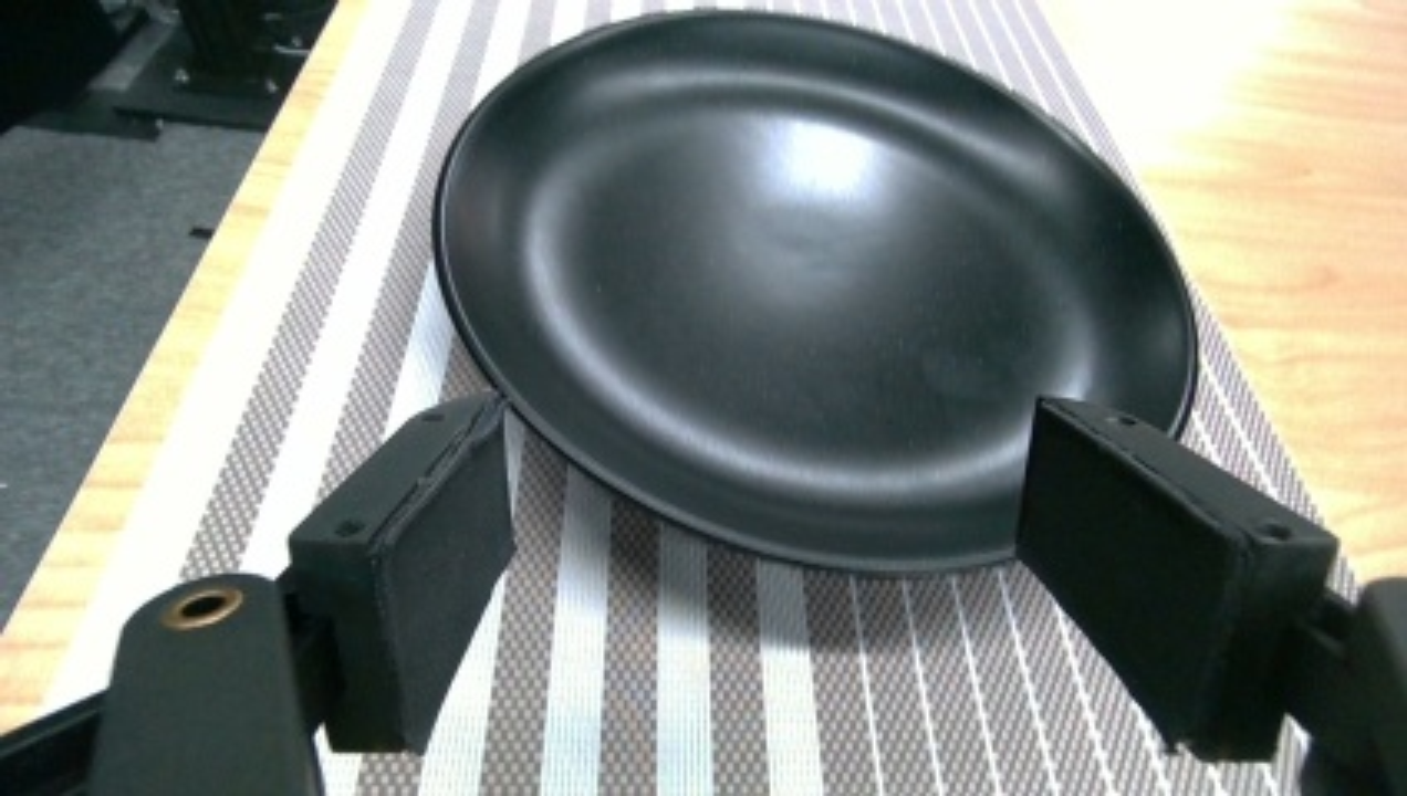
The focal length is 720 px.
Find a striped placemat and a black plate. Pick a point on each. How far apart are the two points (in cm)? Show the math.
Striped placemat: pixel (685, 668), depth ≈ 15.4 cm
Black plate: pixel (788, 250), depth ≈ 23.0 cm
Gap across the image ≈ 11.0 cm
Depth gap = 23.0 − 15.4 = 7.6 cm
Straight-line distance = √(gap across the image² + depth gap²) = √(11.0² + 7.6²) = 13.4 cm
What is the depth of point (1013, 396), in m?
0.202
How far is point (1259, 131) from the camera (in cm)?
31.5
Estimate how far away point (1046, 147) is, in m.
0.242
